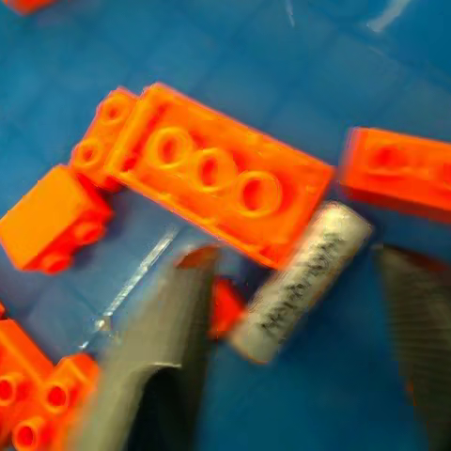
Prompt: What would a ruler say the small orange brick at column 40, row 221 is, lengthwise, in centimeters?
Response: Roughly 3.9 cm.

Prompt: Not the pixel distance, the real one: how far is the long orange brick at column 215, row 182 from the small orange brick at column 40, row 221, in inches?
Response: Roughly 2.5 in in a straight line.

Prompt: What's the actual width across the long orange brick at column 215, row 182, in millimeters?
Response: Roughly 33 mm.

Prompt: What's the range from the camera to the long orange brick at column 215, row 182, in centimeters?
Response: It's roughly 11.3 cm from the lens.

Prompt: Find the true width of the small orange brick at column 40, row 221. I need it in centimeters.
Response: 2.6 cm or so.

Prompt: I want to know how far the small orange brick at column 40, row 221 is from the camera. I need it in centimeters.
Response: Approximately 12.6 cm.

